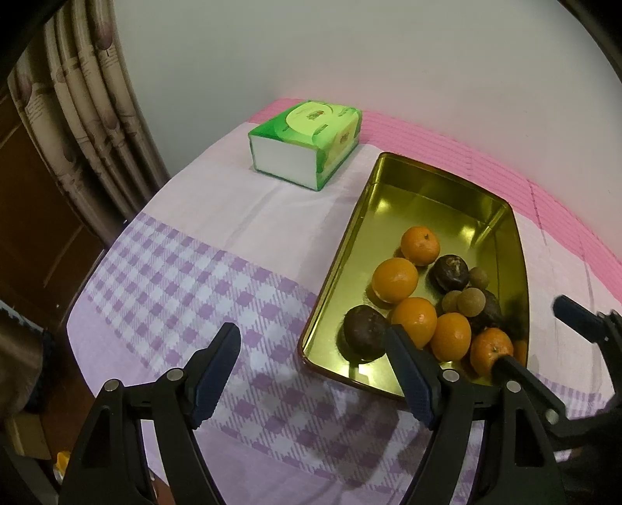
The checked tablecloth seen at [175, 280] appears at a camera distance of 20.9 cm.
The straight-line distance between the green tissue pack seen at [307, 142] and the dark round fruit seen at [364, 331] is 19.1 cm.
Looking at the green tissue pack seen at [307, 142] and the point at [299, 433], the camera sits closer to the point at [299, 433].
Looking at the dark round fruit seen at [364, 331] and the point at [477, 391], the camera sits closer to the point at [477, 391].
